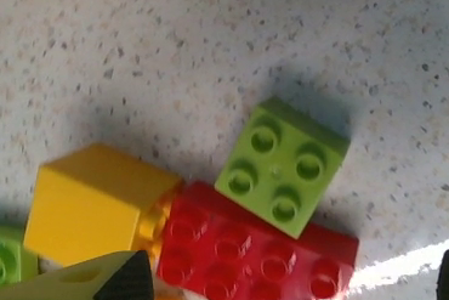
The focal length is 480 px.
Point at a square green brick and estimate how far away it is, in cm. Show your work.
Location: (284, 167)
Opposite edges: (254, 212), (309, 116)
Size in the image = sqrt((309 - 254)**2 + (212 - 116)**2) = 111 px
Physical size ~ 3.5 cm
Distance from the camera = focal length * physical size / size in the image = 480 * 3.5 / 111 = 15.1 cm
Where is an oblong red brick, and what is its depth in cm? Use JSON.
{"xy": [255, 258], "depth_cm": 15.4}
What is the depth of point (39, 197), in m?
0.156
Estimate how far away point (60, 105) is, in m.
0.185
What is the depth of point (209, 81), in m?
0.169
